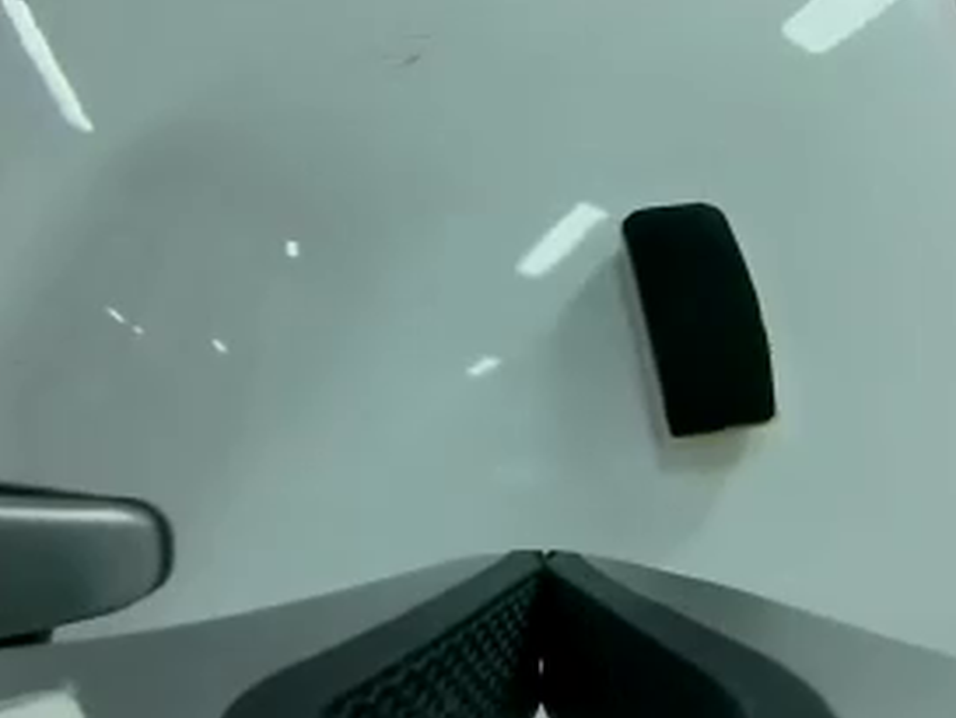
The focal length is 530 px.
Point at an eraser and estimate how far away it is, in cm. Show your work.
Location: (702, 323)
Edges: (673, 205), (724, 431)
Apparent span = sqrt((724 - 673)^2 + (431 - 205)^2) = 232 px
Actual span ≈ 11.2 cm
Depth = focal length * actual span / apparent span = 530 * 11.2 / 232 = 25.6 cm
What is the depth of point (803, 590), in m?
0.216
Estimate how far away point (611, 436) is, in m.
0.238
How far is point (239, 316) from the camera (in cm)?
25.4
